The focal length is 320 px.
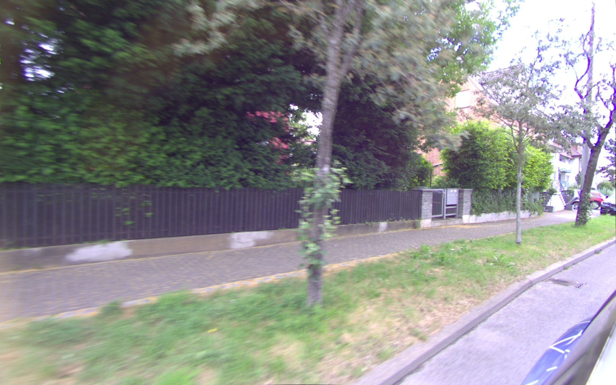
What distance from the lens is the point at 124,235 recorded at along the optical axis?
16.8 feet

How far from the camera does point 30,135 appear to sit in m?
4.24

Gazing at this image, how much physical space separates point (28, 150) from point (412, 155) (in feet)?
105

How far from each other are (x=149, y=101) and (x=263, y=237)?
330 centimetres

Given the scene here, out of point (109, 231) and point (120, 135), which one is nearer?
point (120, 135)

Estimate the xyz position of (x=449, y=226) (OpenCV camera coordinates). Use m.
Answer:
(4.74, 1.19, 10.42)

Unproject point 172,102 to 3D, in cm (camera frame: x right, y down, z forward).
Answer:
(-216, -136, 522)

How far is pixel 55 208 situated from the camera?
4824 mm

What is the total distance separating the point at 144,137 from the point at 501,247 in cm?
756

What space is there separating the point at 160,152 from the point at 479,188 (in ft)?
39.0

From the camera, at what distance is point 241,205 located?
6381 millimetres

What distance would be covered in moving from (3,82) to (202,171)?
3.01m

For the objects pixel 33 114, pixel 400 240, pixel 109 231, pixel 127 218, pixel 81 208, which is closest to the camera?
pixel 33 114

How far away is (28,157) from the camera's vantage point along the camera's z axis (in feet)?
14.2

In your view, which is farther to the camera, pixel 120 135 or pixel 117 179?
pixel 117 179

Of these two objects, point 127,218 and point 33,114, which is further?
point 127,218

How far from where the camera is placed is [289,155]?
24.3 feet

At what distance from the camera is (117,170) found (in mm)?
5044

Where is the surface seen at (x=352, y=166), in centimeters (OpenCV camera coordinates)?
(126, -57, 820)

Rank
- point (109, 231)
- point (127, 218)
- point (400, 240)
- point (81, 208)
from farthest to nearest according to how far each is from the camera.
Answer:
point (400, 240) → point (127, 218) → point (109, 231) → point (81, 208)

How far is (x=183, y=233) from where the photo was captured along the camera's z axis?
18.7 feet

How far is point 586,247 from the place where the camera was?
8.13 metres

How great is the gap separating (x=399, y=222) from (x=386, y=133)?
2770mm
